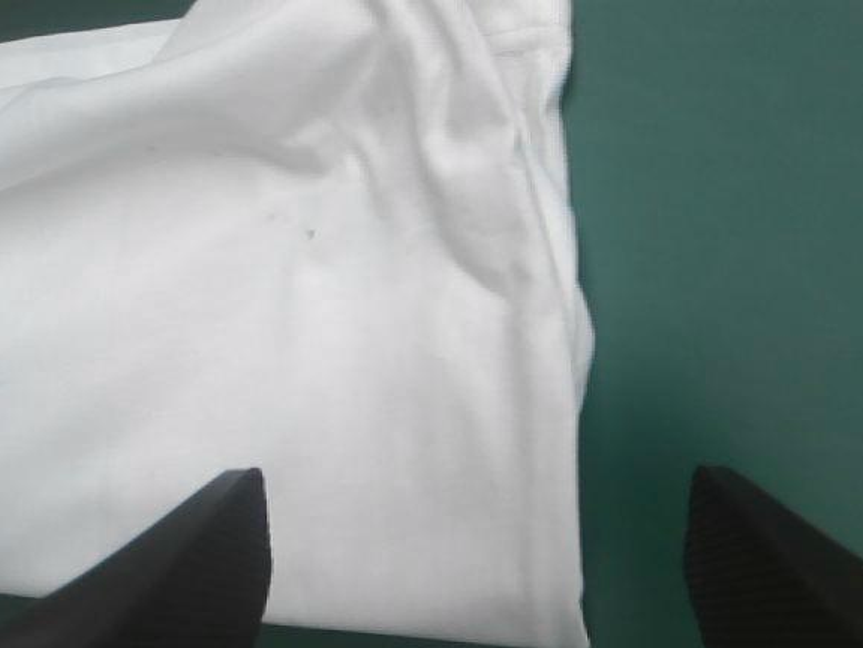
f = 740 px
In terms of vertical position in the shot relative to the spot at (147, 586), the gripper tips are further up.
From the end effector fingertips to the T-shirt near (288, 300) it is 5.7 inches.
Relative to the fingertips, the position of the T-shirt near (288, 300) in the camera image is higher.
